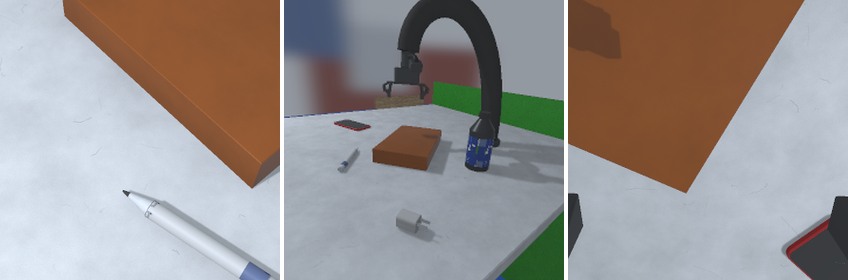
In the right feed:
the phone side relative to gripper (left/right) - right
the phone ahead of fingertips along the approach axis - 148 mm
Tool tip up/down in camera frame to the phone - down
